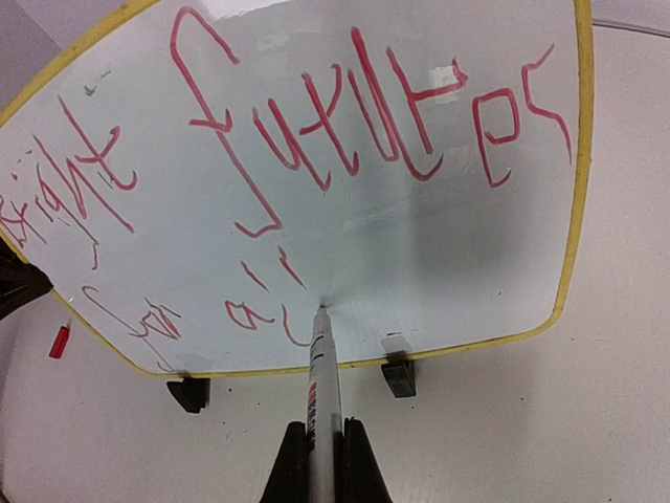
In this image, the depth of the surface at (594, 150) is roughly 23 centimetres.
The surface at (25, 264) sits 17 centimetres from the camera.
Taking depth into account, the surface at (386, 87) and the surface at (148, 200) are 10 centimetres apart.
From where the picture was taken, the surface at (93, 154) is about 12 centimetres away.
Of the surface at (148, 200) and the surface at (386, 87), the camera is closer to the surface at (386, 87).
